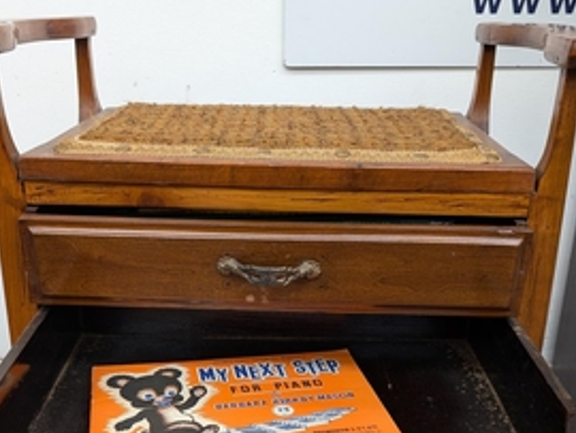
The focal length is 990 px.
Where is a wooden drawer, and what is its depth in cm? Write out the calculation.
Position in the image: (274, 265)
Edge pixels: (26, 257), (521, 269)
Size in pixels = √((521 - 26)² + (269 - 257)²) = 495 px
Physical size ≈ 40.0 cm
Depth = focal length × physical size / size in pixels = 990 × 40.0 / 495 = 80.0 cm
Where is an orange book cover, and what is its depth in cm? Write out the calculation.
Position in the image: (233, 410)
Edge pixels: (92, 419), (382, 406)
Size in pixels = √((382 - 92)² + (419 - 406)²) = 290 px
Physical size ≈ 25.0 cm
Depth = focal length × physical size / size in pixels = 990 × 25.0 / 290 = 85.3 cm
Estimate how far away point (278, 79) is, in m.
1.173
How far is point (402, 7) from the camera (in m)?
1.128
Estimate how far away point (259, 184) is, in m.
0.784
